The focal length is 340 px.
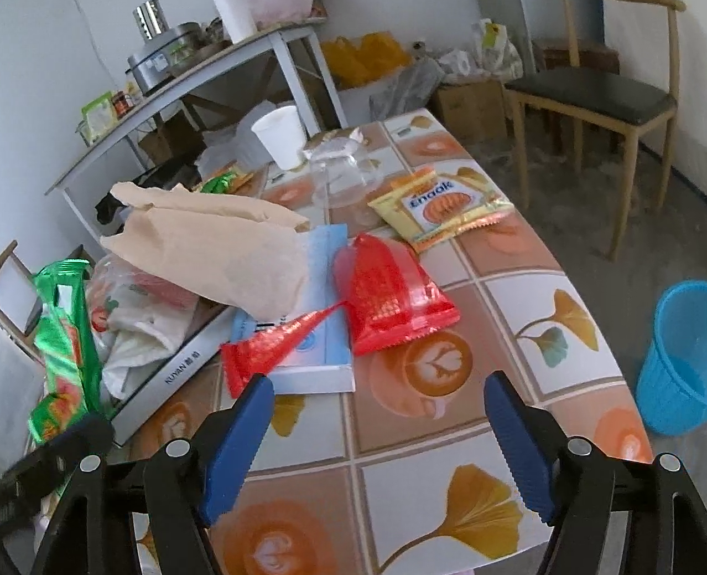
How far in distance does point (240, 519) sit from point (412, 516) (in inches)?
3.76

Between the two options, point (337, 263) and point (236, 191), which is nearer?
point (337, 263)

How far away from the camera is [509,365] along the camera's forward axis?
16.6 centimetres

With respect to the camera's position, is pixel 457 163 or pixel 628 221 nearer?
pixel 457 163

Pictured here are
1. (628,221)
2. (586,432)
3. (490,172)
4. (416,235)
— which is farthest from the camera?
(490,172)

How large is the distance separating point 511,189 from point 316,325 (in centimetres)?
102.8

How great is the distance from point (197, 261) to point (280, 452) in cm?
11.9

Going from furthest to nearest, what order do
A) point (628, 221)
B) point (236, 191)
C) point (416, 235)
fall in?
1. point (628, 221)
2. point (236, 191)
3. point (416, 235)

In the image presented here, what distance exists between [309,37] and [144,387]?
1354 mm

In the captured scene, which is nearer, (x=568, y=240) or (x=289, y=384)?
(x=289, y=384)

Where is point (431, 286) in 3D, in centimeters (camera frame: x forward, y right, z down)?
(19.1, 4.4, -0.1)

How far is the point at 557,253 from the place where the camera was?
757mm

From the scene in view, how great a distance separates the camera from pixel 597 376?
150 millimetres

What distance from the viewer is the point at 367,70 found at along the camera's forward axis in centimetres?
146.4

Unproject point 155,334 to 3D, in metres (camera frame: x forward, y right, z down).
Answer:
(0.211, -0.140, 0.032)

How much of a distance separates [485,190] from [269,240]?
0.177m

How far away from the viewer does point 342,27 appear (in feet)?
5.147

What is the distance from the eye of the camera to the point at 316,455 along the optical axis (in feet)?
0.546

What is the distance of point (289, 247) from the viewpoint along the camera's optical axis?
195 millimetres

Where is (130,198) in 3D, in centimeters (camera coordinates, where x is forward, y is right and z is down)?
(20.5, -16.3, -6.5)

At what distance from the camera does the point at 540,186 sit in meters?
0.956

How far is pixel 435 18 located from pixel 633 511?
2231 millimetres

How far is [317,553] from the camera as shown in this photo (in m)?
0.127
